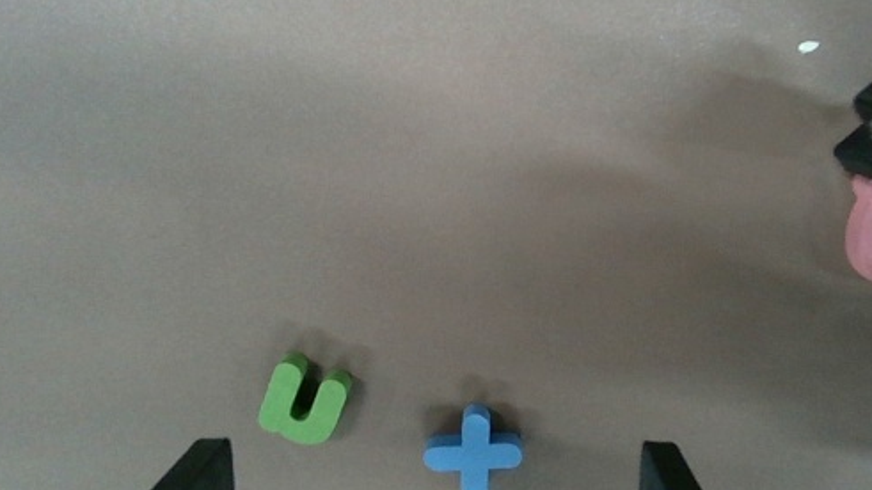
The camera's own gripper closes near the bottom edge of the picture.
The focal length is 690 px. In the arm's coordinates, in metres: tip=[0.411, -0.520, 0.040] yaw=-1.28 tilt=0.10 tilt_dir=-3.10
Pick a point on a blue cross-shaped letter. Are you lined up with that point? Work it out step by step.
Blue cross-shaped letter: at (475, 451)
Going straight down, the gripper lands at: (450, 391)
Gap right in the image ≈ 0.007 m
Gap up in the image ≈ -0.017 m
Image right, in the arm's axes = (cos(yaw), sin(yaw)) = (cos(-1.28), sin(-1.28)) = (0.287, -0.958)
Image up, in the arm's axes = (-sin(yaw), cos(yaw)) = (0.958, 0.287)
Move = gap right × image right + gap up × image up = 0.007 × (0.287, -0.958) + (-0.017) × (0.958, 0.287) = (-0.014, -0.012) m
New position = tip + move = (0.411, -0.520) + (-0.014, -0.012) = (0.397, -0.532) m
Distance to move = √((-0.014)² + (-0.012)²) = 0.018 m
Lined up (within 0.02 m)? 0.018 < 0.02, so yes
